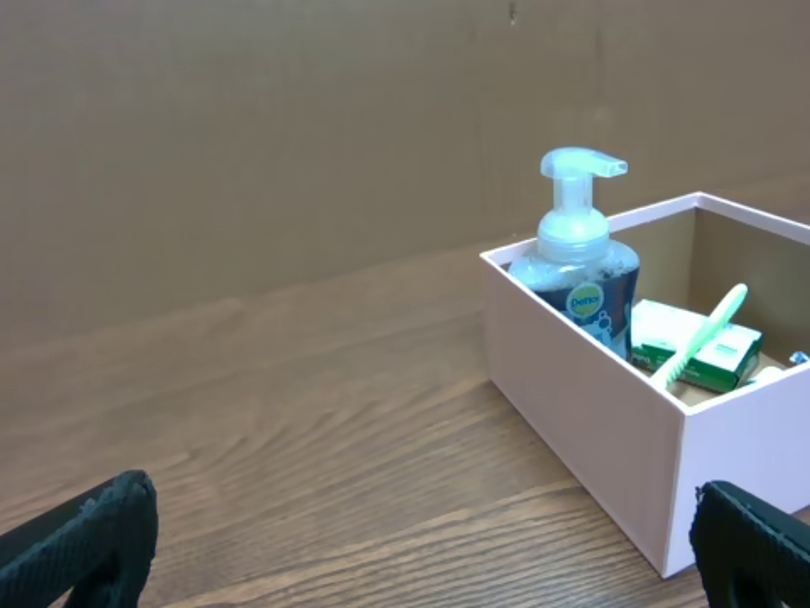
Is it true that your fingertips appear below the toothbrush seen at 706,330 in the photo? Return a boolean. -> true
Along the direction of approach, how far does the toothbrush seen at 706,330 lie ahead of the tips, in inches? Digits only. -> 10
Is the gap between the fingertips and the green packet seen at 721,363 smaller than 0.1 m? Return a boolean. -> false
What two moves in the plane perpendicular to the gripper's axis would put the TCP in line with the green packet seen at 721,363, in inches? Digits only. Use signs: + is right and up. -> (7, -5)
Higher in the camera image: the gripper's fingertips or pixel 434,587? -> the gripper's fingertips
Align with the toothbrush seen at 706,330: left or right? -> right
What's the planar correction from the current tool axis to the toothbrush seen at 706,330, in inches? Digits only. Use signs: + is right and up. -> (7, -4)
